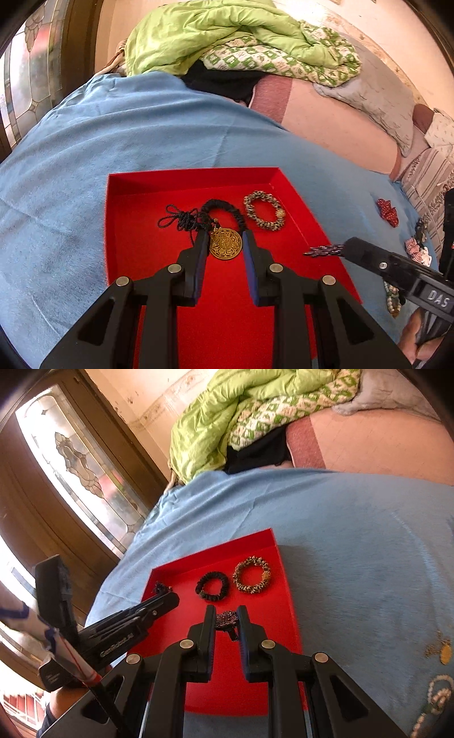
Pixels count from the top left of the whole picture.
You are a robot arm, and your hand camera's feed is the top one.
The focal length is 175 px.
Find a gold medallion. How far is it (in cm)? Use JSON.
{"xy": [226, 244], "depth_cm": 12.2}
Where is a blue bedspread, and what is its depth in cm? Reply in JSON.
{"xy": [142, 128], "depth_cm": 26.1}
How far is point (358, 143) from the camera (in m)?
0.511
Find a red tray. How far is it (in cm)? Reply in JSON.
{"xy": [136, 182], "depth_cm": 17.9}
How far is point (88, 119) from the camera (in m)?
0.235
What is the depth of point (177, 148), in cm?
27.5
